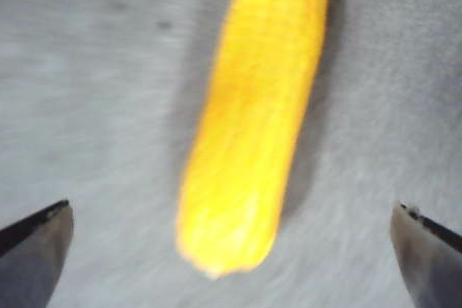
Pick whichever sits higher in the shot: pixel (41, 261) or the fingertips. the fingertips
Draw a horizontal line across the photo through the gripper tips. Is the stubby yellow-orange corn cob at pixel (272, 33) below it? no
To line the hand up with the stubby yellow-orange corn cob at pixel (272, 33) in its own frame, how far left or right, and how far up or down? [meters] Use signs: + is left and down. [-0.012, -0.042]
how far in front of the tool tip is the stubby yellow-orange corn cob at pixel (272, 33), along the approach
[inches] 2.4
